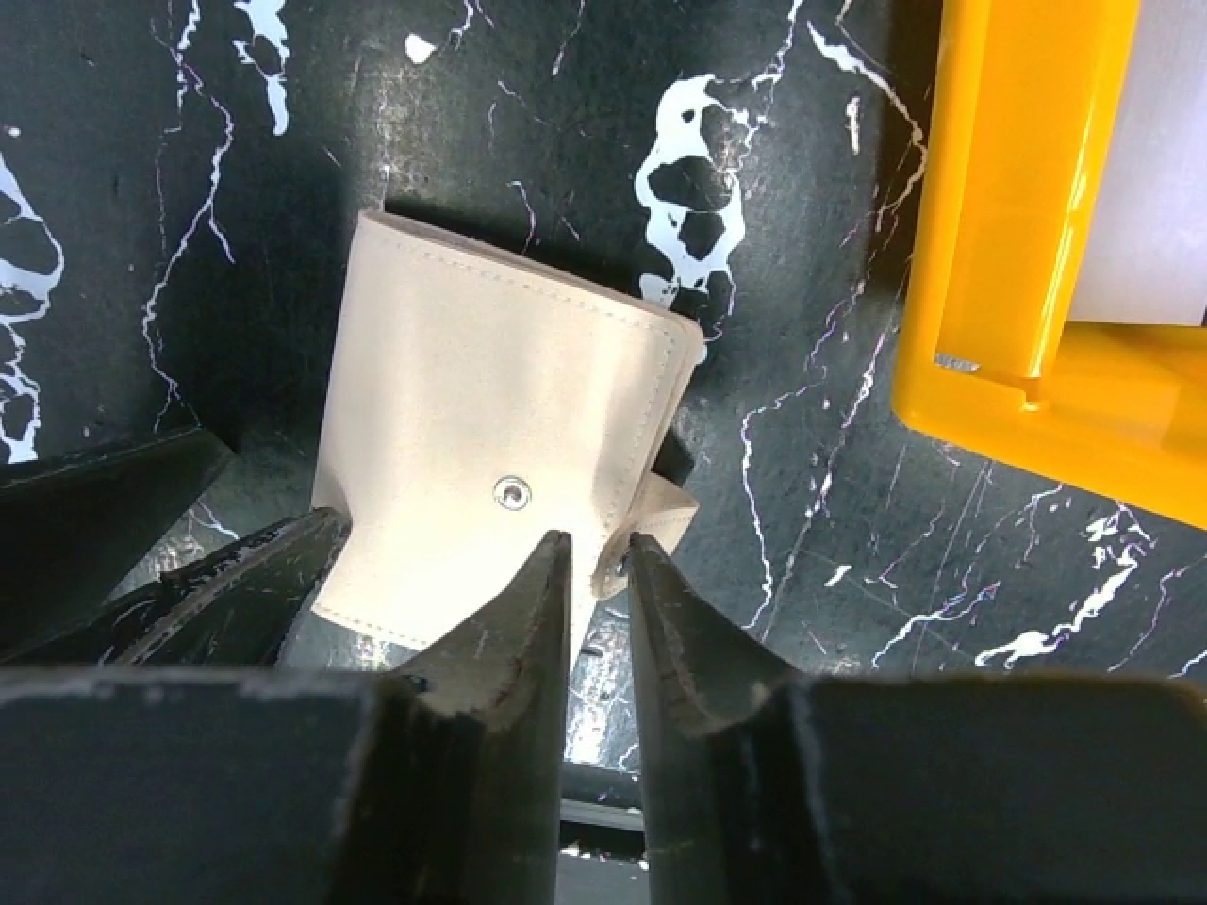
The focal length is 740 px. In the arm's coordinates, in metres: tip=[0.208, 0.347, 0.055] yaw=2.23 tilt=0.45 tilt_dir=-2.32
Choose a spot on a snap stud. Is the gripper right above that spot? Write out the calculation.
Snap stud: pixel (512, 493)
Spot straight below the gripper: (610, 505)
Error right in the image ≈ -0.023 m
Error up in the image ≈ 0.001 m
Image right, in the arm's axes = (cos(yaw), sin(yaw)) = (cos(2.23), sin(2.23)) = (-0.612, 0.790)
Image up, in the arm's axes = (-sin(yaw), cos(yaw)) = (-0.790, -0.612)
Move = error right × image right + error up × image up = -0.023 × (-0.612, 0.790) + 0.001 × (-0.790, -0.612) = (0.013, -0.019) m
Target = tip + move = (0.208, 0.347) + (0.013, -0.019) = (0.221, 0.328) m
Distance to move = √(0.013² + (-0.019)²) = 0.023 m
Lined up (within 0.02 m)? 0.023 ≥ 0.02, so no
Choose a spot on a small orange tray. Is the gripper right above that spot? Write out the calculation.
Small orange tray: pixel (981, 227)
Spot straight below the gripper: (610, 505)
Error right in the image ≈ 0.065 m
Error up in the image ≈ 0.063 m
Image right, in the arm's axes = (cos(yaw), sin(yaw)) = (cos(2.23), sin(2.23)) = (-0.612, 0.790)
Image up, in the arm's axes = (-sin(yaw), cos(yaw)) = (-0.790, -0.612)
Move = error right × image right + error up × image up = 0.065 × (-0.612, 0.790) + 0.063 × (-0.790, -0.612) = (-0.090, 0.013) m
Target = tip + move = (0.208, 0.347) + (-0.090, 0.013) = (0.118, 0.360) m
Distance to move = √((-0.090)² + 0.013²) = 0.091 m
Lined up (within 0.02 m)? 0.091 ≥ 0.02, so no
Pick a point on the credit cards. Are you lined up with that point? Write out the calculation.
Credit cards: pixel (1155, 170)
Spot straight below the gripper: (610, 505)
Error right in the image ≈ 0.104 m
Error up in the image ≈ 0.071 m
Image right, in the arm's axes = (cos(yaw), sin(yaw)) = (cos(2.23), sin(2.23)) = (-0.612, 0.790)
Image up, in the arm's axes = (-sin(yaw), cos(yaw)) = (-0.790, -0.612)
Move = error right × image right + error up × image up = 0.104 × (-0.612, 0.790) + 0.071 × (-0.790, -0.612) = (-0.120, 0.039) m
Target = tip + move = (0.208, 0.347) + (-0.120, 0.039) = (0.088, 0.386) m
Distance to move = √((-0.120)² + 0.039²) = 0.126 m
Lined up (within 0.02 m)? 0.126 ≥ 0.02, so no
